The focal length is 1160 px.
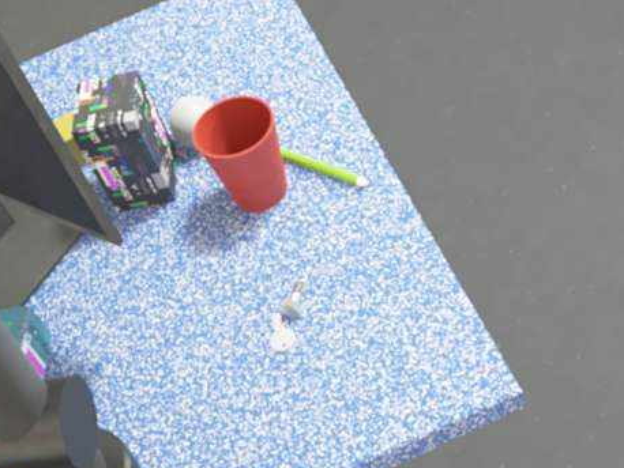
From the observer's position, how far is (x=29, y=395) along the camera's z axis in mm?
907

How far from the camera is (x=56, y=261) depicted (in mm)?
1239

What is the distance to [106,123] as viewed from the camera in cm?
117.1

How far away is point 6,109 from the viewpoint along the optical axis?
961mm

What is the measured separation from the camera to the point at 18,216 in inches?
50.85

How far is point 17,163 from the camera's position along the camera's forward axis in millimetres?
1044

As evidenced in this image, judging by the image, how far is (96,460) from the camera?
100.9 centimetres

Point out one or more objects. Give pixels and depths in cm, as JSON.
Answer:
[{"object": "cup", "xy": [236, 134], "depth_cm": 122.0}, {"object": "key", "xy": [281, 336], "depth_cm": 111.2}]

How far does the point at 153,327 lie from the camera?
1161 mm
